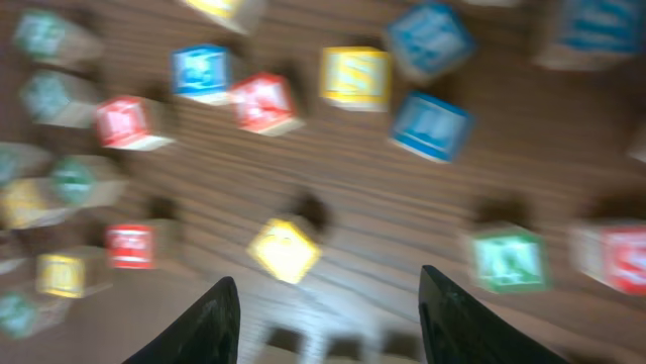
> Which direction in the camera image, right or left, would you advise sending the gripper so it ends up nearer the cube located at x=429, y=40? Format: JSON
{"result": "right"}
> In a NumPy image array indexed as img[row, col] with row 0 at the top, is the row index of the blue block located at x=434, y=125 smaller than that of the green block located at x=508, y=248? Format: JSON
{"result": "yes"}
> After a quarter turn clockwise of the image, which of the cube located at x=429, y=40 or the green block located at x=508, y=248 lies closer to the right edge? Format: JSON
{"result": "the cube"}
